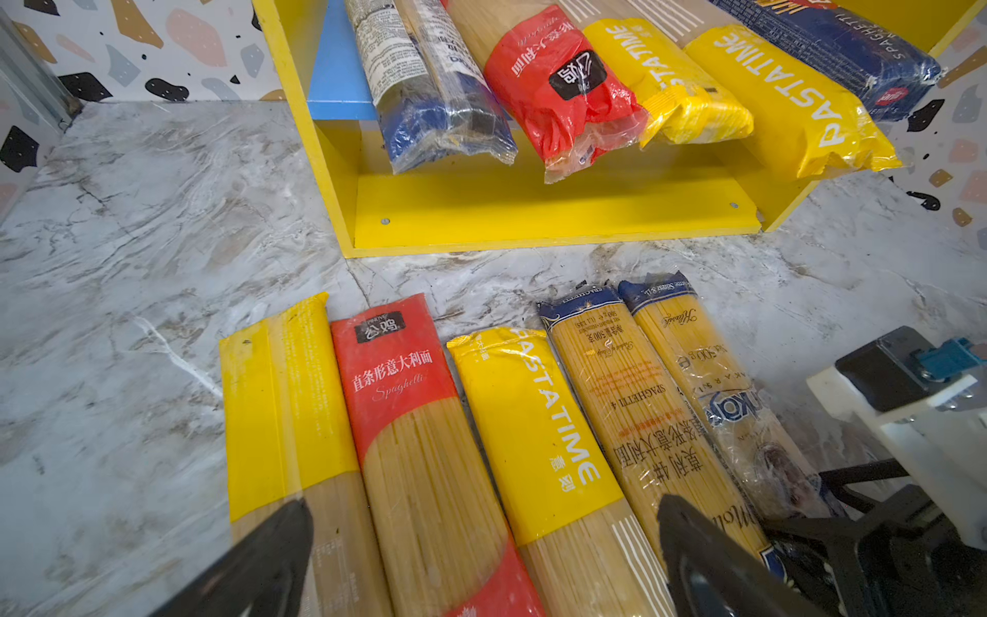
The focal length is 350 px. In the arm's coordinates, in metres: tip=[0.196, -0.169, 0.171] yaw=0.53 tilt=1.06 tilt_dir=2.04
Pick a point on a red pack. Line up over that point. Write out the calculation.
Red pack: at (577, 112)
Where the gripper would land: (458, 552)
Offset right in the image ≈ 0.058 m
Offset up in the image ≈ 0.209 m
Image right, in the arm's axes = (cos(yaw), sin(yaw)) = (cos(0.53), sin(0.53)) = (0.863, 0.506)
Image up, in the arm's axes = (-sin(yaw), cos(yaw)) = (-0.506, 0.863)
Move = offset right × image right + offset up × image up = 0.058 × (0.863, 0.506) + 0.209 × (-0.506, 0.863) = (-0.056, 0.210) m
Goal = tip + move = (0.196, -0.169) + (-0.056, 0.210) = (0.140, 0.041) m
Distance to move = √((-0.056)² + 0.210²) = 0.217 m
Lined up before moving (within 0.02 m)? 0.217 ≥ 0.02, so no
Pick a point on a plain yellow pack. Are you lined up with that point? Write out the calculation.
Plain yellow pack: at (697, 114)
Where the gripper would land: (458, 552)
Offset right in the image ≈ 0.135 m
Offset up in the image ≈ 0.215 m
Image right, in the arm's axes = (cos(yaw), sin(yaw)) = (cos(0.53), sin(0.53)) = (0.863, 0.506)
Image up, in the arm's axes = (-sin(yaw), cos(yaw)) = (-0.506, 0.863)
Move = offset right × image right + offset up × image up = 0.135 × (0.863, 0.506) + 0.215 × (-0.506, 0.863) = (0.008, 0.254) m
Goal = tip + move = (0.196, -0.169) + (0.008, 0.254) = (0.204, 0.085) m
Distance to move = √(0.008² + 0.254²) = 0.254 m
Lined up (within 0.02 m)? 0.254 ≥ 0.02, so no
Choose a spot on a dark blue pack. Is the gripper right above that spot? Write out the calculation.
Dark blue pack: at (820, 33)
Where the gripper would land: (458, 552)
Offset right in the image ≈ 0.274 m
Offset up in the image ≈ 0.332 m
Image right, in the arm's axes = (cos(yaw), sin(yaw)) = (cos(0.53), sin(0.53)) = (0.863, 0.506)
Image up, in the arm's axes = (-sin(yaw), cos(yaw)) = (-0.506, 0.863)
Move = offset right × image right + offset up × image up = 0.274 × (0.863, 0.506) + 0.332 × (-0.506, 0.863) = (0.068, 0.425) m
Goal = tip + move = (0.196, -0.169) + (0.068, 0.425) = (0.264, 0.256) m
Distance to move = √(0.068² + 0.425²) = 0.430 m
Lined up (within 0.02 m)? 0.430 ≥ 0.02, so no
